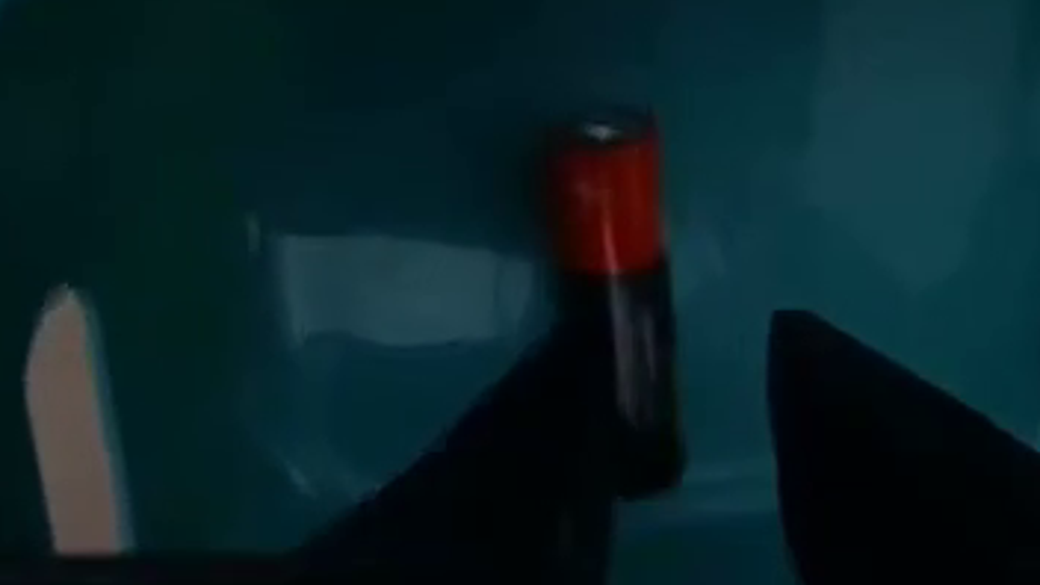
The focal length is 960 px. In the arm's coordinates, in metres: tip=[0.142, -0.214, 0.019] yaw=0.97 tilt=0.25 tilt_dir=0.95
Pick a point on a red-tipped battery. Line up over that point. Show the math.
Red-tipped battery: pixel (613, 288)
Going straight down, the gripper lands at: (660, 321)
Offset right in the image ≈ -0.006 m
Offset up in the image ≈ 0.005 m
Image right, in the arm's axes = (cos(yaw), sin(yaw)) = (cos(0.97), sin(0.97)) = (0.565, 0.825)
Image up, in the arm's axes = (-sin(yaw), cos(yaw)) = (-0.825, 0.565)
Move = offset right × image right + offset up × image up = -0.006 × (0.565, 0.825) + 0.005 × (-0.825, 0.565) = (-0.008, -0.002) m
Target = tip + move = (0.142, -0.214) + (-0.008, -0.002) = (0.134, -0.216) m
Distance to move = √((-0.008)² + (-0.002)²) = 0.008 m
Already lined up (within 0.02 m)? 0.008 < 0.02, so yes
